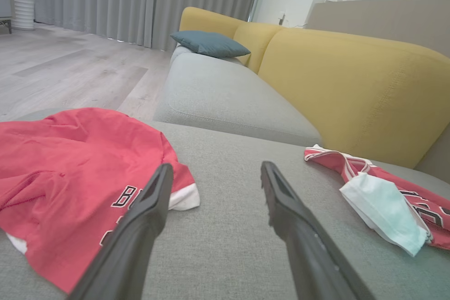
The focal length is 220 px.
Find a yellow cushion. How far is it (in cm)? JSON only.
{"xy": [373, 88], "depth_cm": 65.1}
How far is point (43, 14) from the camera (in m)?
3.03
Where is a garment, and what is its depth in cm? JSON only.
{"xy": [47, 177], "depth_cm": 20.7}
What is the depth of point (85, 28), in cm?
319.2
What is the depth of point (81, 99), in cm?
129.9
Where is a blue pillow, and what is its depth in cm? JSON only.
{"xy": [210, 44], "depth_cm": 160.0}
